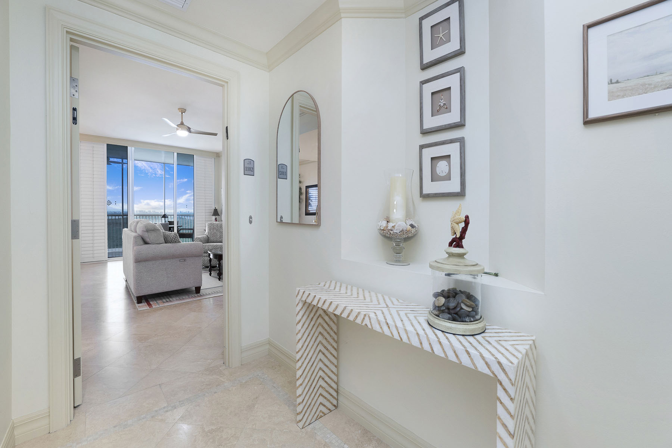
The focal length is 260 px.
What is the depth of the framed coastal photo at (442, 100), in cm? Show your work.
Opposite edges: (463, 66), (421, 133)
Real span ≈ 42.0 cm
Span in pixels = √((463 - 421)² + (133 - 66)²) = 79 px
Distance = focal length · real span / span in pixels = 260 · 42.0 / 79 = 138.2 cm
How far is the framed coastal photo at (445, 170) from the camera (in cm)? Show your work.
Opposite edges: (442, 140), (442, 196)
Real span ≈ 30.0 cm
Span in pixels = 196 - 140 = 56 px
Distance = focal length · real span / span in pixels = 260 · 30.0 / 56 = 139.3 cm
